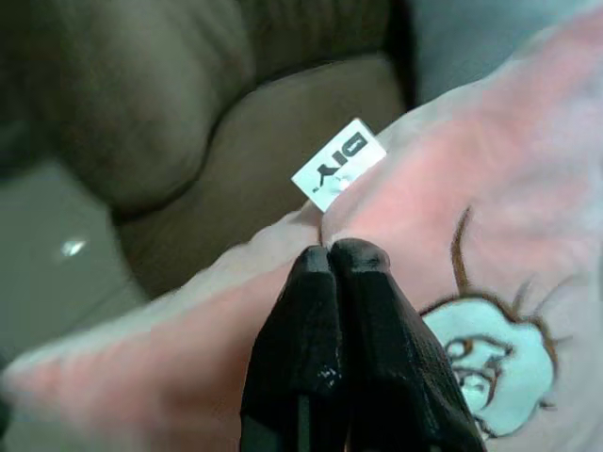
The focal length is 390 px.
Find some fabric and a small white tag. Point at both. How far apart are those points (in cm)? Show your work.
Fabric: pixel (480, 204), depth ≈ 13.2 cm
Small white tag: pixel (354, 150), depth ≈ 15.0 cm
Difference in the image plane ≈ 4.7 cm
Depth difference = 15.0 - 13.2 = 1.8 cm
Total distance = √(difference in the image plane² + depth difference²) = √(4.7² + 1.8²) = 5.0 cm
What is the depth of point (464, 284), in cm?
12.7
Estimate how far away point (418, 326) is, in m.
0.069
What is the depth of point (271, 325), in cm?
7.0
